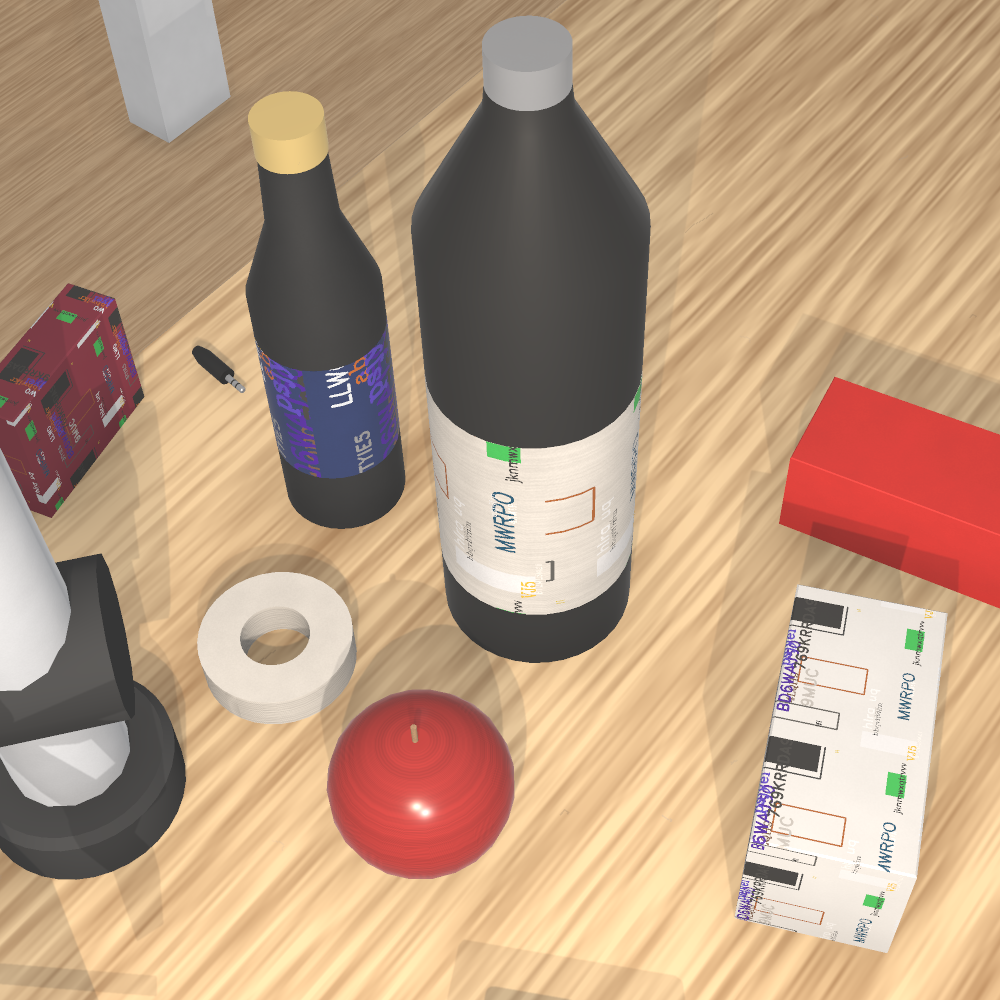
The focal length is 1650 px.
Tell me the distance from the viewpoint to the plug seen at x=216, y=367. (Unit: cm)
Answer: 86.9
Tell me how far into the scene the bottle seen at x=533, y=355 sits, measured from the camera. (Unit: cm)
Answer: 59.8
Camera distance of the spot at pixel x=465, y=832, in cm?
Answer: 65.4
